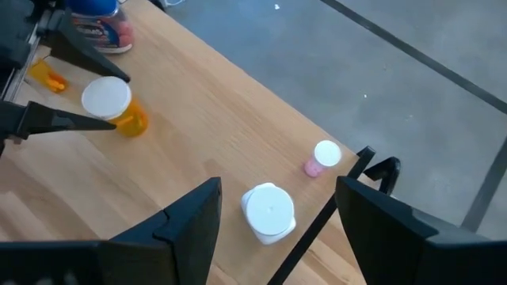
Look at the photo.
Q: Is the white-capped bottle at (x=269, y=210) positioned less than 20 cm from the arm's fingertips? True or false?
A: true
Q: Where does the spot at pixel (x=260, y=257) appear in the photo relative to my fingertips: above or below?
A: below
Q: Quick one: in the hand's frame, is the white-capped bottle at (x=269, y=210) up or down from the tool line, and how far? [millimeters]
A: 68 mm down
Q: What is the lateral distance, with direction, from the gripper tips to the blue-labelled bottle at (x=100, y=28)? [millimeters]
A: 199 mm left
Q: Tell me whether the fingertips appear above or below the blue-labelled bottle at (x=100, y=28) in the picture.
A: below
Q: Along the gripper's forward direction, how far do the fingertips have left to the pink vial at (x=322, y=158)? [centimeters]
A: approximately 13 cm
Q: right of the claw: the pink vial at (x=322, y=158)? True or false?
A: true
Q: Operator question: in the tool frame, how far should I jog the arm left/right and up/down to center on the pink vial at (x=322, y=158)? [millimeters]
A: 50 mm right; 45 mm down
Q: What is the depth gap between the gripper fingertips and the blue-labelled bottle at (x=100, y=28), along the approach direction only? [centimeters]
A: approximately 23 cm
